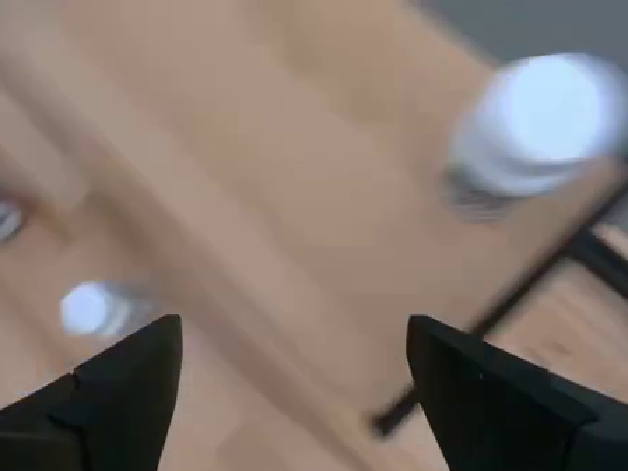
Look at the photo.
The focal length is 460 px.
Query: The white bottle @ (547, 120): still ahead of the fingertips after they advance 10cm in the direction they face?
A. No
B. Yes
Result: A.
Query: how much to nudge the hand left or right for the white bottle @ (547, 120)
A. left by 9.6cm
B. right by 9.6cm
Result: B.
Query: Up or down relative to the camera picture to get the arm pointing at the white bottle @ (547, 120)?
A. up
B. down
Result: A.
